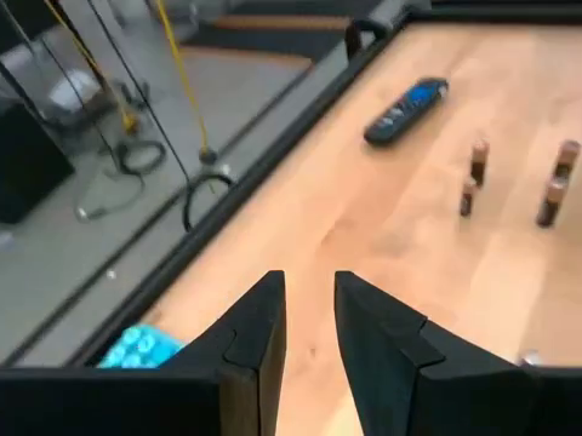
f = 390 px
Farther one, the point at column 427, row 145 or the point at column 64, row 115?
The point at column 64, row 115
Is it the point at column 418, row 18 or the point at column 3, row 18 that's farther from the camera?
The point at column 3, row 18
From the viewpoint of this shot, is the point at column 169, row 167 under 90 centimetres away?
Nope
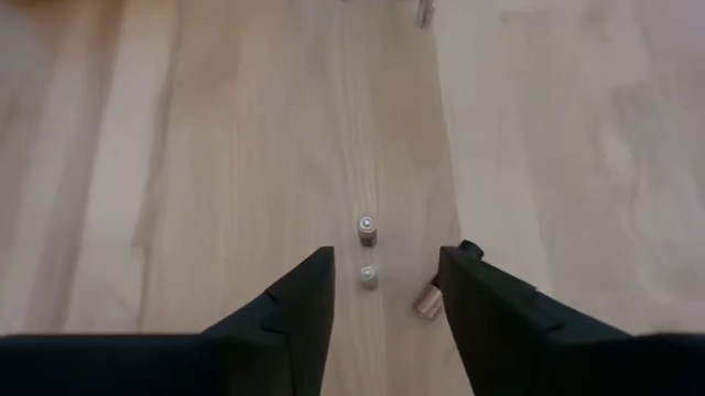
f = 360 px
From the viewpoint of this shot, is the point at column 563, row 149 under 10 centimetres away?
Nope
